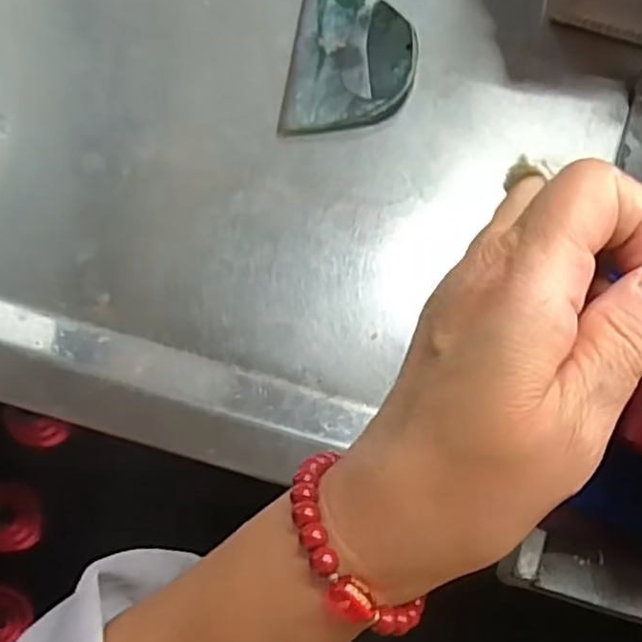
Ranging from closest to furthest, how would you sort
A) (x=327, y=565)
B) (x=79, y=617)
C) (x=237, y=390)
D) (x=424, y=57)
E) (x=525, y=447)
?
(x=525, y=447) → (x=327, y=565) → (x=79, y=617) → (x=237, y=390) → (x=424, y=57)

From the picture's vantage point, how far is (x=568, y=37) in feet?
1.14

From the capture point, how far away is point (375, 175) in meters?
0.34

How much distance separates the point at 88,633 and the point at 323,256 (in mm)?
184

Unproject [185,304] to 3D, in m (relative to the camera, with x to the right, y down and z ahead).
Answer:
(-0.059, -0.006, 0.334)

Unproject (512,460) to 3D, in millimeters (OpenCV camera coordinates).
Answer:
(46, 33, 158)

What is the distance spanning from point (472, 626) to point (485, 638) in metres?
0.01

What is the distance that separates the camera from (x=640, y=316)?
0.17 metres

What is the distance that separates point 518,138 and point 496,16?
6.5 centimetres

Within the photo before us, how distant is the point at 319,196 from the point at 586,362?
0.20 metres

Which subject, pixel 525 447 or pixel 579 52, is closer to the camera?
pixel 525 447

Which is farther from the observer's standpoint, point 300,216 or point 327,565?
point 300,216

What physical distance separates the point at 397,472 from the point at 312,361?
15.3 centimetres

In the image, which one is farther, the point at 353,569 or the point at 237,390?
the point at 237,390

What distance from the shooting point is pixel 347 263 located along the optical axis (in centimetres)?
33.0

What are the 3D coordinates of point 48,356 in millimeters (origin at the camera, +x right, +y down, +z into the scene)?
(-117, 18, 331)

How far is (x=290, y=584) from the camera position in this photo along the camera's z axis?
188mm

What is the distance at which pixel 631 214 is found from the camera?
17.6 cm

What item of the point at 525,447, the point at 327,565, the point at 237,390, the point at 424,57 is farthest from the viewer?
the point at 424,57

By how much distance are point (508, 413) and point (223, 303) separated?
0.649 feet

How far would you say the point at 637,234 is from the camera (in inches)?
7.05

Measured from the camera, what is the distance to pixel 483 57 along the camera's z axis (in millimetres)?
348

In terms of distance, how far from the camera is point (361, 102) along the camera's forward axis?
0.34 meters
